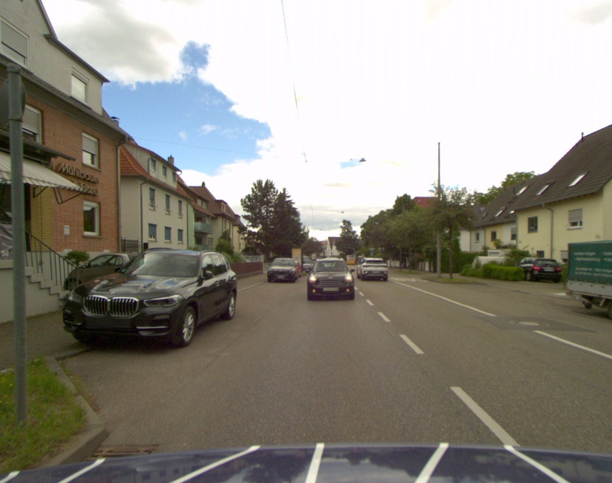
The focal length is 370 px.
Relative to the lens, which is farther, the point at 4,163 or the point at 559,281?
the point at 559,281

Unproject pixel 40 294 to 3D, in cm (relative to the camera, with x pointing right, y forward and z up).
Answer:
(-647, 918, -132)

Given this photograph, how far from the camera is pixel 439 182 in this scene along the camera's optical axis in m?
25.3

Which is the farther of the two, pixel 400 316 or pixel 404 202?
pixel 404 202

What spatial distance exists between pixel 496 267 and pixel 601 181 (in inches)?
313

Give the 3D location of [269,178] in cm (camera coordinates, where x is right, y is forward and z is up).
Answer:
(-505, 5246, 874)

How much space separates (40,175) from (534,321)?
552 inches

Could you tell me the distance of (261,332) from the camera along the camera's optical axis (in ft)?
27.5

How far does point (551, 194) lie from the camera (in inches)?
1053

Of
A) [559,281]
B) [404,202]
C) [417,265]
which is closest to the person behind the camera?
[559,281]

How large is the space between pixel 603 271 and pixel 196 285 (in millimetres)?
10084

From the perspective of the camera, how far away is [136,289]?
641 cm

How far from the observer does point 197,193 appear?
160ft

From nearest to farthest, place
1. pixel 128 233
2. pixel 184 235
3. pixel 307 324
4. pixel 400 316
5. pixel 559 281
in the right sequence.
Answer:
1. pixel 307 324
2. pixel 400 316
3. pixel 559 281
4. pixel 128 233
5. pixel 184 235

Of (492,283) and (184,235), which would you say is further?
(184,235)

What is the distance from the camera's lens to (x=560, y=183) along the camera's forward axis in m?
27.2

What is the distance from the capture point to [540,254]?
2791 centimetres

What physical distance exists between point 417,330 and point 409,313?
2.80m

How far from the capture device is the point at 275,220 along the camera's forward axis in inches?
1931

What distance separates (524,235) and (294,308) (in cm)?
2613

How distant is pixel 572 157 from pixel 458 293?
70.0 ft

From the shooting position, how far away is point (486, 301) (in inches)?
557

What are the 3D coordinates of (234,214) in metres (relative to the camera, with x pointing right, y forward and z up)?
(-13.83, 72.31, 5.12)
